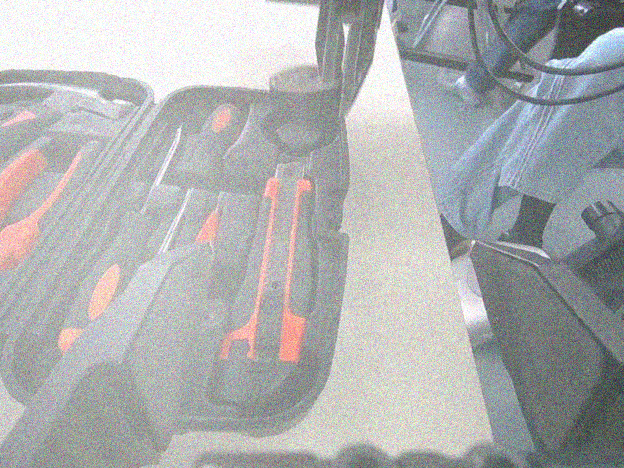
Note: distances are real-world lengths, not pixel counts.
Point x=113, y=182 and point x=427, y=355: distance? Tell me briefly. Roughly 202 mm in a straight line.
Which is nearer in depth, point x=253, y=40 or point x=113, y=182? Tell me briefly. I'd say point x=113, y=182.
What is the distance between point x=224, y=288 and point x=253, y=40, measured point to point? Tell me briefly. Best guess: 327 mm.
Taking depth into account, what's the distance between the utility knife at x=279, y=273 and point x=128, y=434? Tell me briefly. 136 mm
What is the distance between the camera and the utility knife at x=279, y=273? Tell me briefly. It's roughly 199 mm from the lens.
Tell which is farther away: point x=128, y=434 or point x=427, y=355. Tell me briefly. Point x=427, y=355 is farther.
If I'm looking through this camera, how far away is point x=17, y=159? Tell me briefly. Estimated at 236 mm.
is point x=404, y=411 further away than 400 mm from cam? No
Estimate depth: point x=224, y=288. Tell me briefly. 205 mm.
